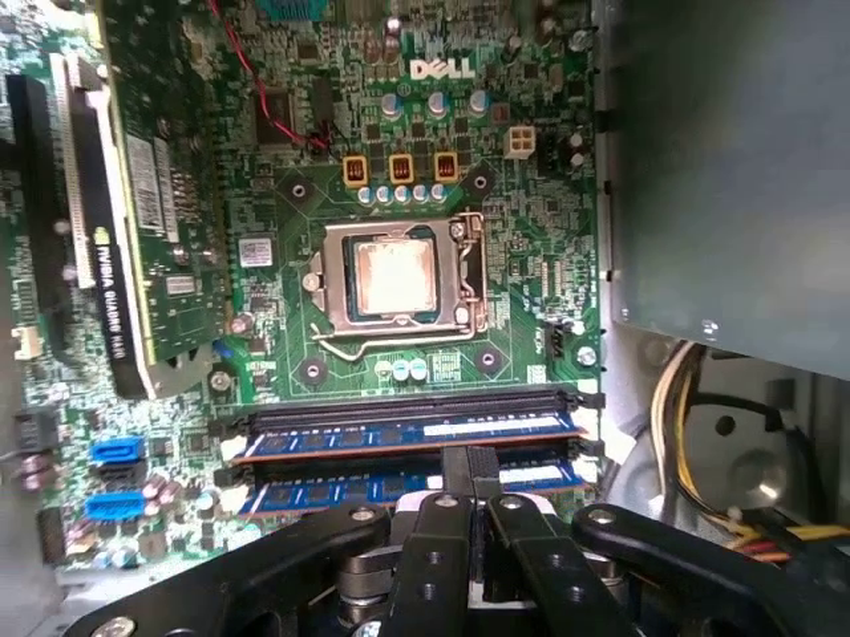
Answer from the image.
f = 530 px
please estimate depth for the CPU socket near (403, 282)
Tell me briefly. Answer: The CPU socket near (403, 282) appears at a camera distance of 21.6 cm.
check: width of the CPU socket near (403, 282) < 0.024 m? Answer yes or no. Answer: No
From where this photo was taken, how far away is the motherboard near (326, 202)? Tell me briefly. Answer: In camera coordinates, the motherboard near (326, 202) has a depth of 21.6 cm.
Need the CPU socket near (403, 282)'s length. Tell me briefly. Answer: In real life, the CPU socket near (403, 282) is about 7.3 cm long.
